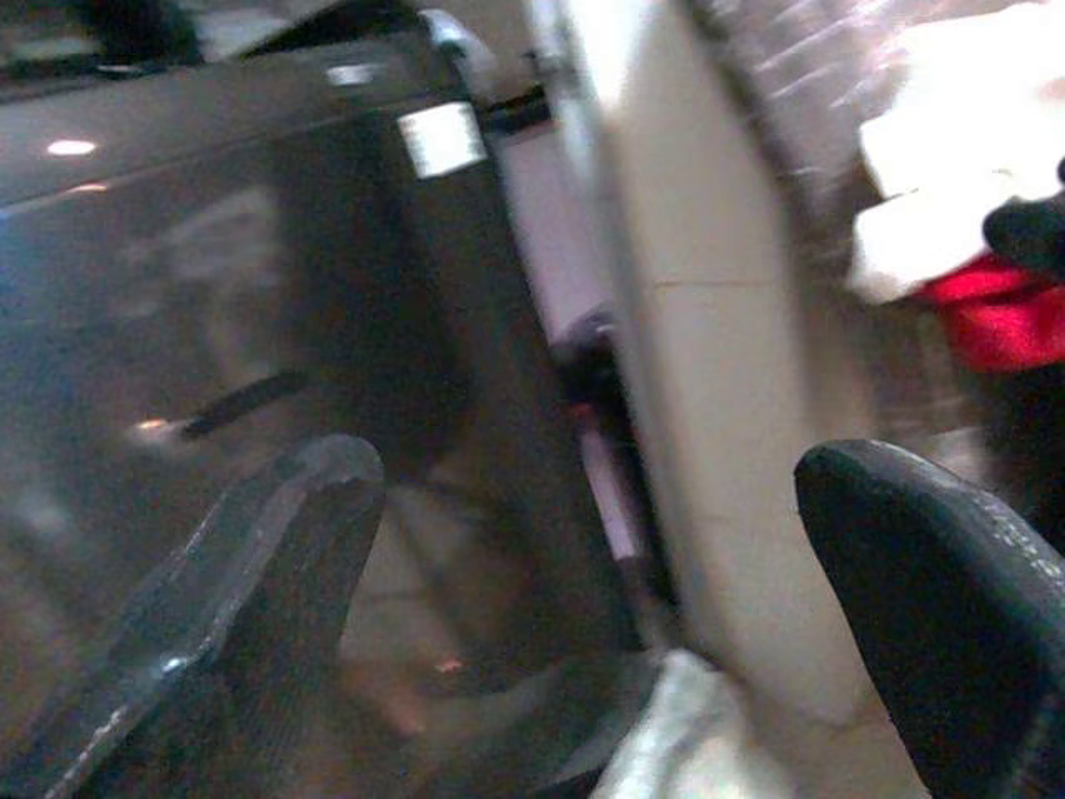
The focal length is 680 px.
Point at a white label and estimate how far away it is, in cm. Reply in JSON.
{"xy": [441, 133], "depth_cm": 54.6}
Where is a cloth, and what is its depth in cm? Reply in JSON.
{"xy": [1000, 308], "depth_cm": 29.7}
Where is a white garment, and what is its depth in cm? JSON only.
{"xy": [970, 137], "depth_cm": 29.8}
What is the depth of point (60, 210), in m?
0.36
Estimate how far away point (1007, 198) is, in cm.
29.0
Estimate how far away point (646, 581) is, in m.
0.96
